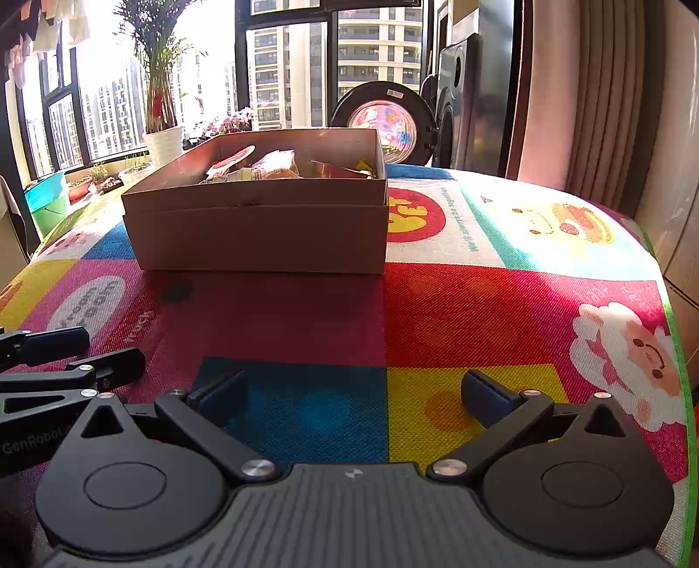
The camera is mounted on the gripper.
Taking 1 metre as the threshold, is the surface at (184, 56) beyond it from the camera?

yes

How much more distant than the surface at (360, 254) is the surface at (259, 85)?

1.81 metres

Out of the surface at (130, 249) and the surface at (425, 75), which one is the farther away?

the surface at (425, 75)

